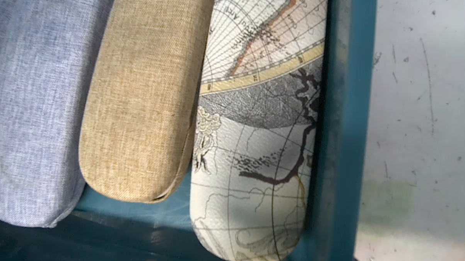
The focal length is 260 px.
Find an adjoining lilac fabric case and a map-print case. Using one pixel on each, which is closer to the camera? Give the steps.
Adjoining lilac fabric case: pixel (30, 181), depth ≈ 15.3 cm
Map-print case: pixel (260, 86), depth ≈ 12.8 cm
Comparison: 12.8 < 15.3
Answer: map-print case
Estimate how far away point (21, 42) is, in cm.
15.8
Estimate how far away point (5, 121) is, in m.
0.15
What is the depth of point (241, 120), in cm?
12.7
